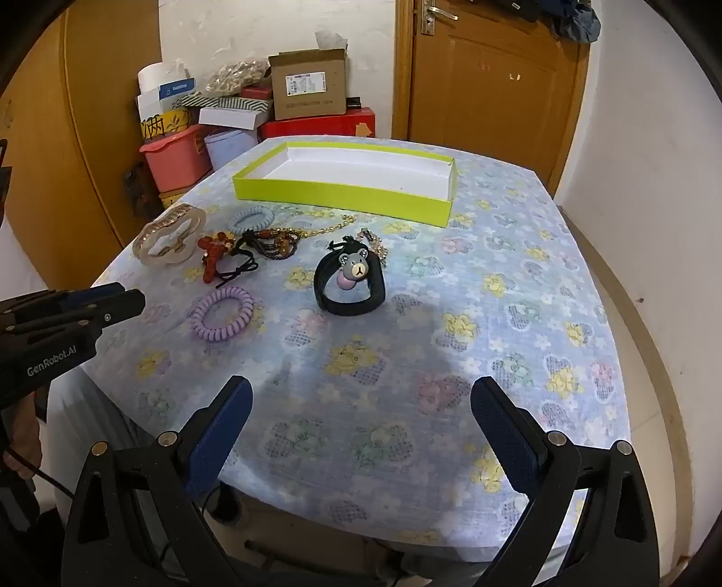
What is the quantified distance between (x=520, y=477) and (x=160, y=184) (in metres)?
1.151

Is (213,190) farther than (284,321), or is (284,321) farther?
(213,190)

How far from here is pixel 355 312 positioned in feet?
0.676

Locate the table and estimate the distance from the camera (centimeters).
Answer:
[519,316], 20.7 centimeters

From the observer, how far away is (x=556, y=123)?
0.850 meters

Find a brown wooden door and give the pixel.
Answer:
(492, 77)

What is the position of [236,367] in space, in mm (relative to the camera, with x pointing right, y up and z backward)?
(-86, -45, -177)

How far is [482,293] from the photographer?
0.224 m

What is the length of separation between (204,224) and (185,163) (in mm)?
743

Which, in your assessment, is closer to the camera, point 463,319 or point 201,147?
point 463,319

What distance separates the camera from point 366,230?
0.876ft

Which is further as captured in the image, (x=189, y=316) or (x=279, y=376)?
(x=189, y=316)

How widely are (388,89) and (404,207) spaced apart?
92.2cm

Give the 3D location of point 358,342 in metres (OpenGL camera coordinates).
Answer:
(0.000, -0.027, -0.194)

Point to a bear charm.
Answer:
(350, 282)

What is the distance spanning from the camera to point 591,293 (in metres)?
0.225

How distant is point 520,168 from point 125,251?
0.700 meters

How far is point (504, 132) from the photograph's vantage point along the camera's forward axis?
0.929 metres

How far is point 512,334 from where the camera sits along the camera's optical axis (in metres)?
0.196

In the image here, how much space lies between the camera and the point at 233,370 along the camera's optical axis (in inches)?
6.94
